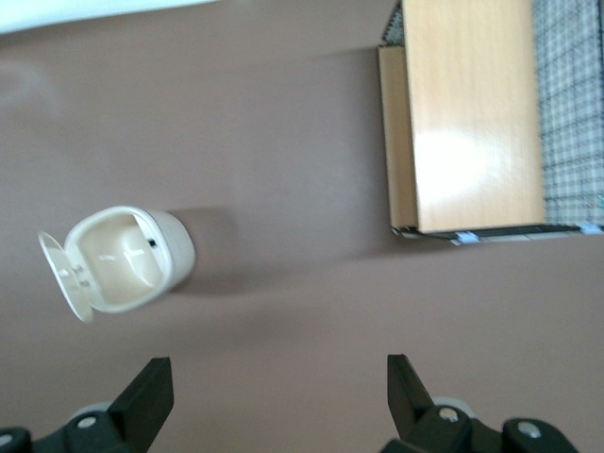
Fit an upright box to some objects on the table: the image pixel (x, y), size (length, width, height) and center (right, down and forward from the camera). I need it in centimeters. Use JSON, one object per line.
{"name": "white mini trash bin", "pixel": [119, 259], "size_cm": [13.6, 13.2, 16.6], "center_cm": [-24.1, 4.1, 53.1]}

